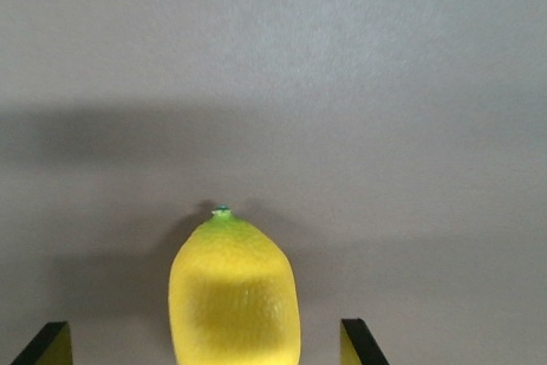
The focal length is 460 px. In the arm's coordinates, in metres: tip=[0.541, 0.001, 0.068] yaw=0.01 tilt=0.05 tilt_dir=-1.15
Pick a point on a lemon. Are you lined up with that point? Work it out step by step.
Lemon: pixel (232, 292)
Where the gripper would land: (207, 312)
Offset right in the image ≈ 0.010 m
Offset up in the image ≈ 0.007 m
Image right, in the arm's axes = (cos(yaw), sin(yaw)) = (cos(0.01), sin(0.01)) = (1.000, 0.010)
Image up, in the arm's axes = (-sin(yaw), cos(yaw)) = (-0.010, 1.000)
Move = offset right * image right + offset up * image up = 0.010 * (1.000, 0.010) + 0.007 * (-0.010, 1.000) = (0.010, 0.007) m
New position = tip + move = (0.541, 0.001) + (0.010, 0.007) = (0.551, 0.008) m
Length of the move = sqrt(0.010^2 + 0.007^2) = 0.012 m
Lined up (within 0.02 m)? 0.012 < 0.02, so yes
